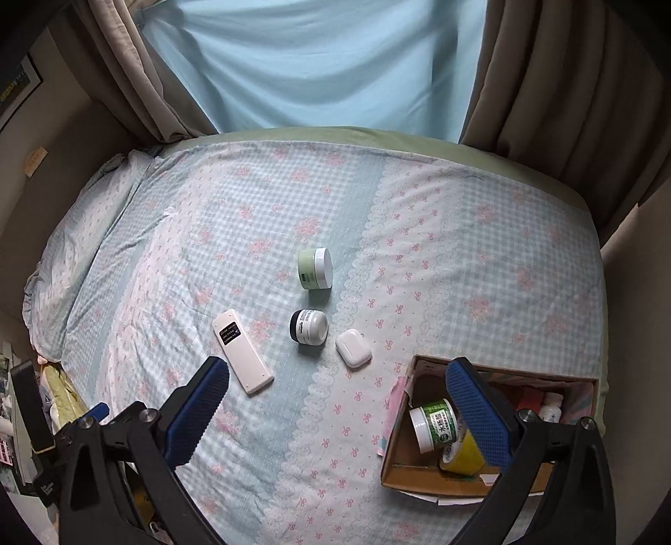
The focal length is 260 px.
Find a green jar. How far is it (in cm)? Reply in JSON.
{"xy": [315, 268], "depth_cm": 40.9}
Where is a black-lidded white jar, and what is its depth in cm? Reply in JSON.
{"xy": [308, 328], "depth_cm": 38.9}
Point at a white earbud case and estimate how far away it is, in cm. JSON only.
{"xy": [353, 348], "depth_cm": 39.7}
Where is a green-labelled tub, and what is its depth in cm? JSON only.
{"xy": [434, 424], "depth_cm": 28.3}
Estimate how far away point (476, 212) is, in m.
0.463
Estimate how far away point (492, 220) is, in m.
0.450
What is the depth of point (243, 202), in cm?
58.0
